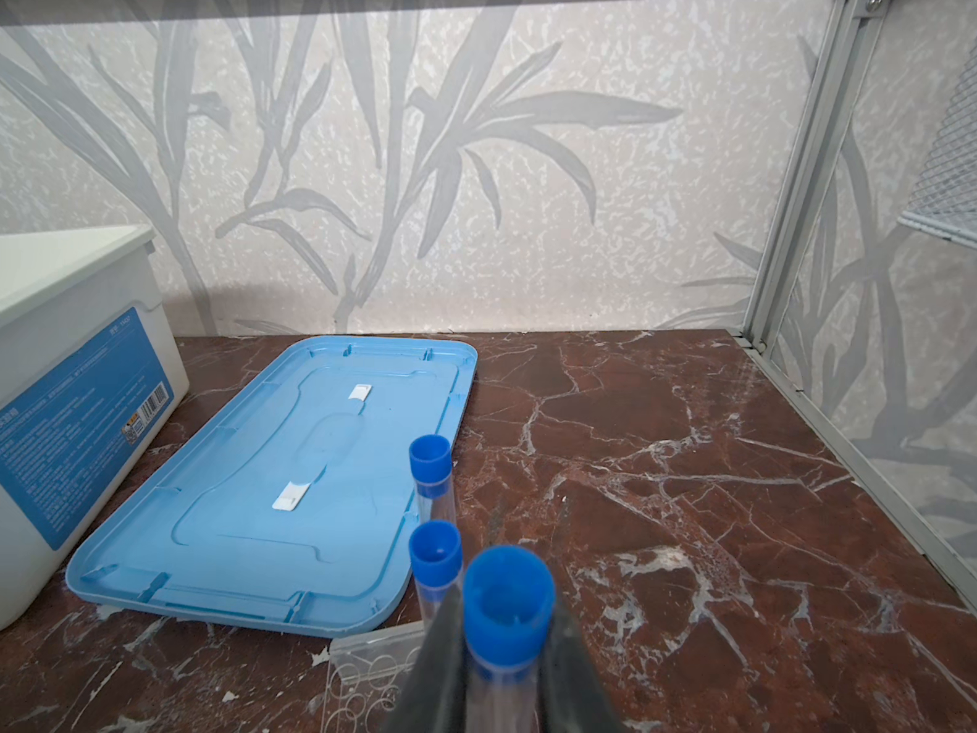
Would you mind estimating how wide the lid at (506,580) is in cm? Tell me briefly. 1.6 centimeters wide.
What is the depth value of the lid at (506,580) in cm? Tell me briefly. 7.6 centimeters, roughly.
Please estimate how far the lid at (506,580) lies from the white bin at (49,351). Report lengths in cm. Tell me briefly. roughly 40.1 centimeters
